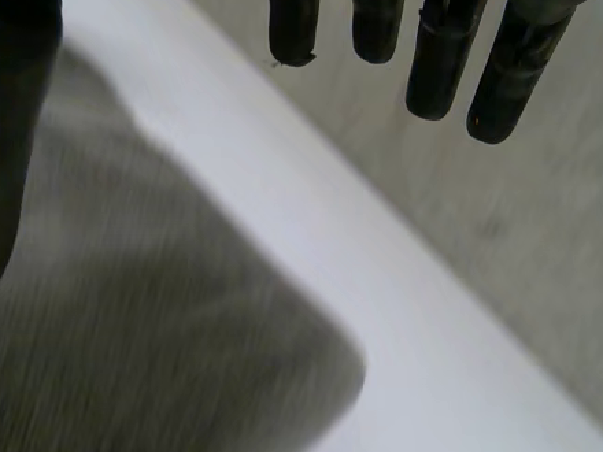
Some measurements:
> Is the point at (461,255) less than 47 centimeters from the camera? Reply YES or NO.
NO
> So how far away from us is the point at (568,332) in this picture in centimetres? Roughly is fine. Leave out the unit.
63
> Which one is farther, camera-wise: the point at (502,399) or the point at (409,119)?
point at (409,119)
